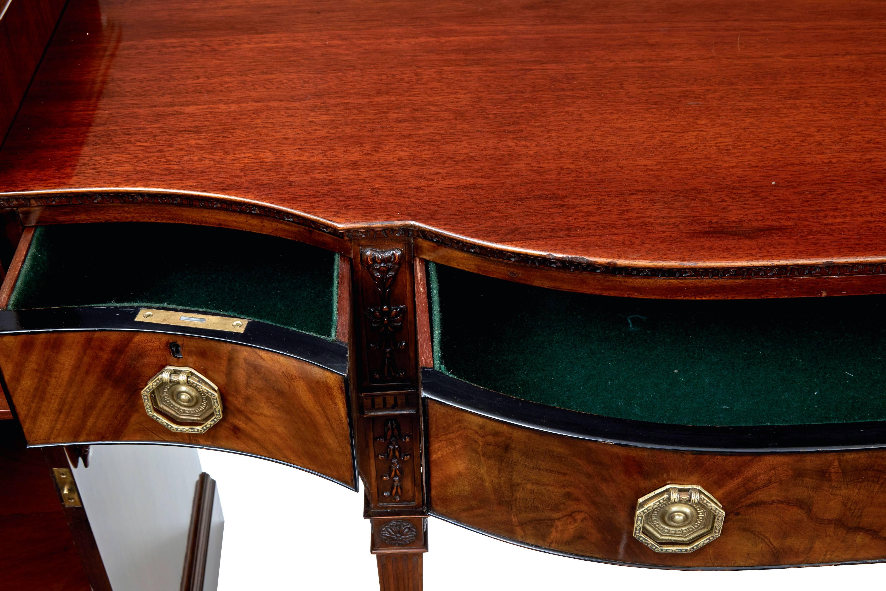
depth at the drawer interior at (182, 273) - 98.3 cm
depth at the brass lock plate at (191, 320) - 86.1 cm
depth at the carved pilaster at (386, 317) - 89.0 cm
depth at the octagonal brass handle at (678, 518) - 86.2 cm
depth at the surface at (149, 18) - 106.8 cm
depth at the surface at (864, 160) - 89.1 cm
